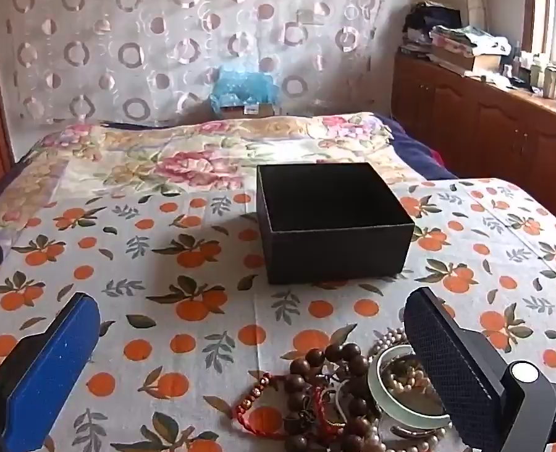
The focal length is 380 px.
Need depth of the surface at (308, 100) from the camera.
approximately 7.2 feet

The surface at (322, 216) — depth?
approximately 1.4 feet

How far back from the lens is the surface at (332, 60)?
approximately 6.8 feet

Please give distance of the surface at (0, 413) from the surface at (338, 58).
approximately 7.6 feet

